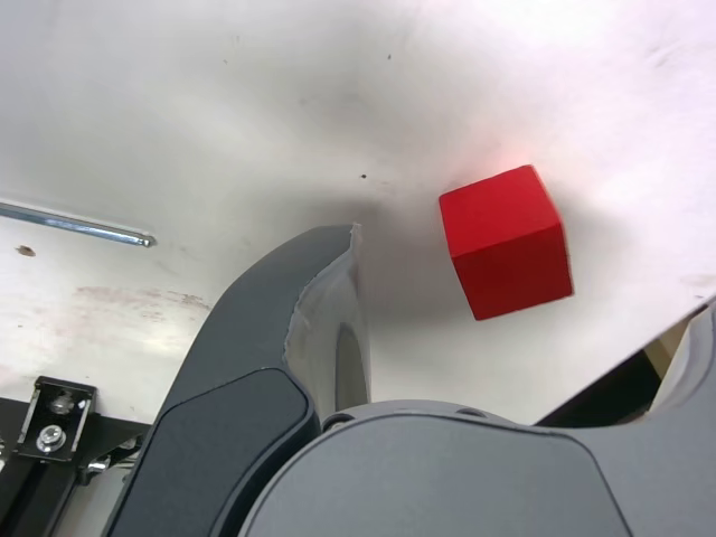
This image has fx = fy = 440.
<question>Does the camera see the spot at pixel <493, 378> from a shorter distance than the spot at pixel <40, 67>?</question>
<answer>No.</answer>
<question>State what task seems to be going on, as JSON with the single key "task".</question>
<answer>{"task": "picking up or placing a block"}</answer>
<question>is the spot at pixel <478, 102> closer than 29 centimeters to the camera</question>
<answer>Yes.</answer>
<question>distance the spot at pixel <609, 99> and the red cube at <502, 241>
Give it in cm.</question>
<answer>Roughly 6.5 centimeters in a straight line.</answer>
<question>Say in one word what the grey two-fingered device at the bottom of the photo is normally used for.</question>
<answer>Gripping</answer>
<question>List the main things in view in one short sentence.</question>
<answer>A red cube, a thin metal rod, a grey gripper and some black hardware with bolts are visible on or around a whitish surface.</answer>
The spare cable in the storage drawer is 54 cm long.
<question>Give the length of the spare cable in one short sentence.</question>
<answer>The spare cable is 54 cm long.</answer>
